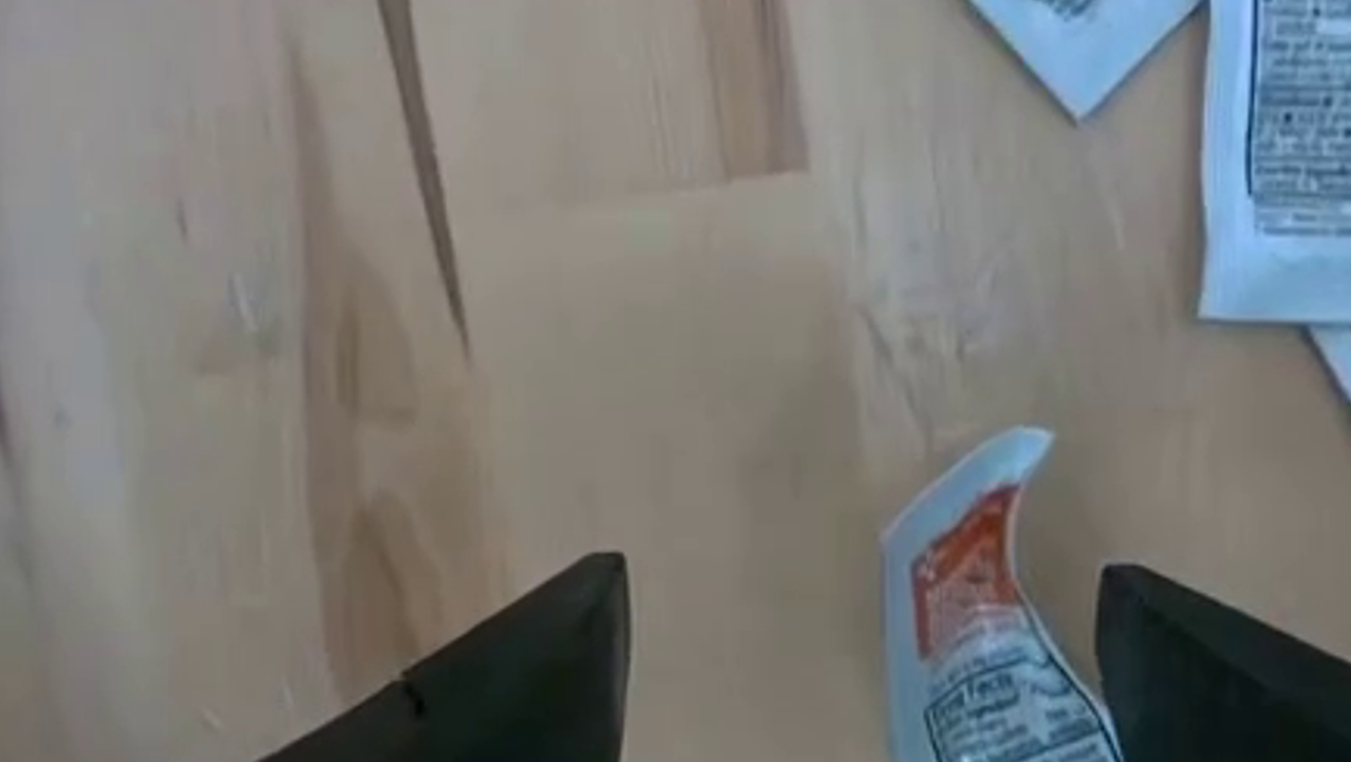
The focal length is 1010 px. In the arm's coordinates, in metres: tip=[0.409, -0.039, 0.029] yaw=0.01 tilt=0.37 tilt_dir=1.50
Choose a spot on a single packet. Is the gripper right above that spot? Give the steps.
Single packet: at (1009, 701)
Going straight down, the gripper lands at: (861, 585)
Error right in the picture: about 0.019 m
Error up in the picture: about -0.014 m
Picture right, in the arm's axes = (cos(yaw), sin(yaw)) = (cos(0.01), sin(0.01)) = (1.000, 0.010)
Picture up, in the arm's axes = (-sin(yaw), cos(yaw)) = (-0.010, 1.000)
Move = error right * picture right + error up * picture up = 0.019 * (1.000, 0.010) + (-0.014) * (-0.010, 1.000) = (0.019, -0.014) m
New position = tip + move = (0.409, -0.039) + (0.019, -0.014) = (0.428, -0.053) m
Distance to move = sqrt(0.019^2 + (-0.014)^2) = 0.024 m
Lined up (within 0.02 m)? 0.024 >= 0.02, so no
